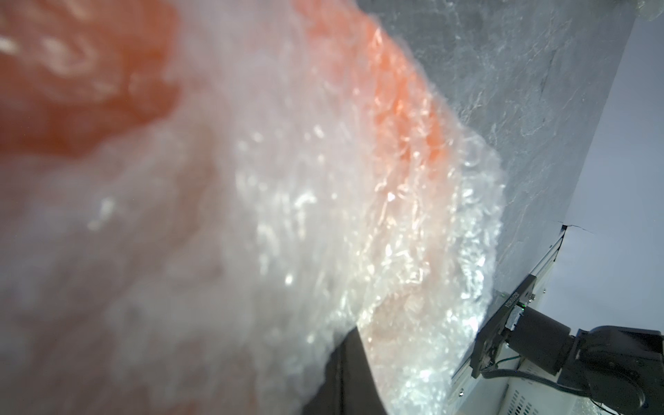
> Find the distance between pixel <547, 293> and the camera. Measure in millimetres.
544 mm
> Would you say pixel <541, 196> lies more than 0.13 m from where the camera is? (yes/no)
Yes
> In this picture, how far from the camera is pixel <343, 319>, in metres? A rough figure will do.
0.07 m
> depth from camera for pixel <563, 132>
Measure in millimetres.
273 mm
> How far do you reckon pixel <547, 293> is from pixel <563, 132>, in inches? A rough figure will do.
18 in
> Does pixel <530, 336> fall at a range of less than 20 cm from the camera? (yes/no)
No
